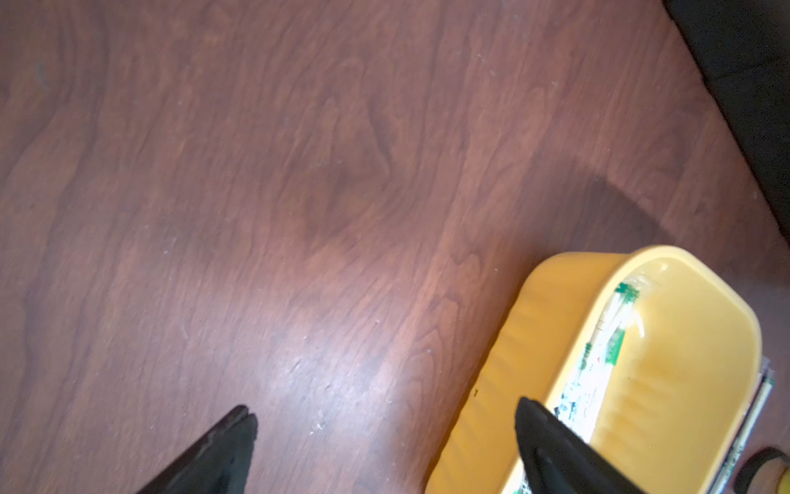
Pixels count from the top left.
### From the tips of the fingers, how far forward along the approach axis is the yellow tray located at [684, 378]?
80 millimeters

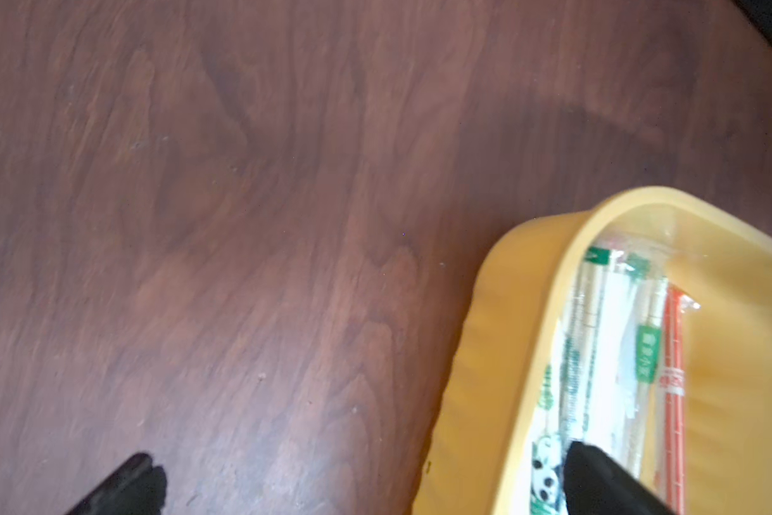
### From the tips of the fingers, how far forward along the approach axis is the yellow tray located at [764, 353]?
93 millimeters

